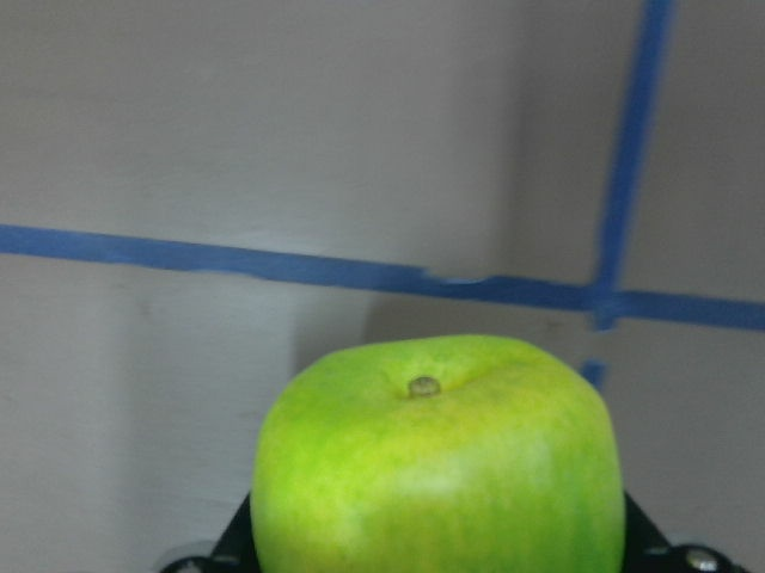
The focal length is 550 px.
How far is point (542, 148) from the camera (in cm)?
18.7
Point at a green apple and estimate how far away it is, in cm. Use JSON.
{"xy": [442, 454], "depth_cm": 12.2}
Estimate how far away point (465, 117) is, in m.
0.185
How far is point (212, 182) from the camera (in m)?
0.189
